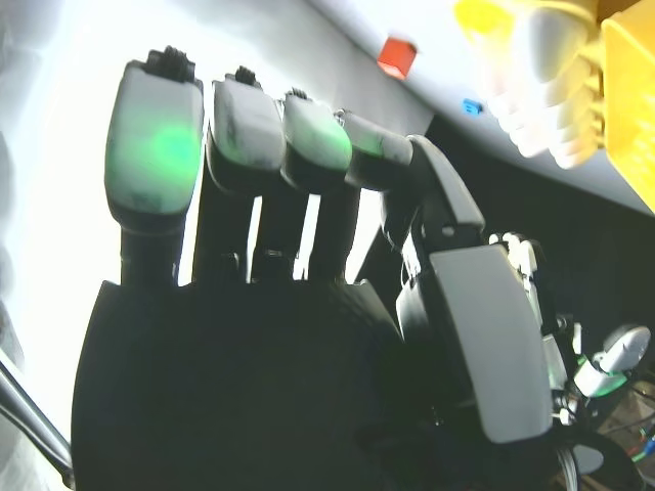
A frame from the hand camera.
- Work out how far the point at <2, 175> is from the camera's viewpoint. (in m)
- About 0.316 metres.
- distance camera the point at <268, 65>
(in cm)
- About 44.1 centimetres.
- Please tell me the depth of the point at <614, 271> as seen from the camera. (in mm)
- About 769 millimetres.
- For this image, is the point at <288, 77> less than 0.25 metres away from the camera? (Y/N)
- N.
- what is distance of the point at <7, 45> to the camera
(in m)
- About 0.280 metres.
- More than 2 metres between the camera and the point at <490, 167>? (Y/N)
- N.
